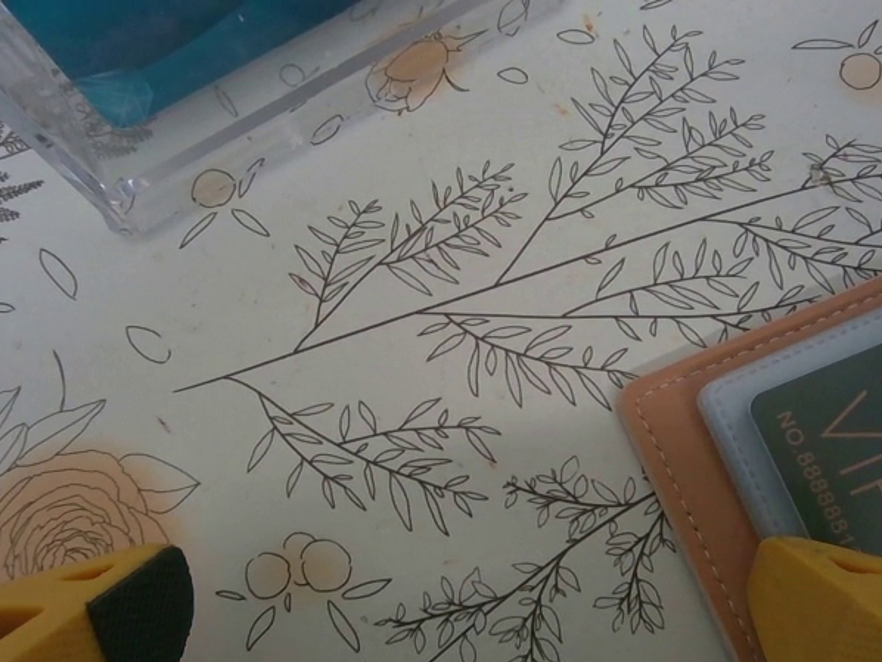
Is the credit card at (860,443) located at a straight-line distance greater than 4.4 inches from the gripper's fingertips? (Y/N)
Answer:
N.
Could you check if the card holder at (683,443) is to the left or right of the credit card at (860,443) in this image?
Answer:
Left.
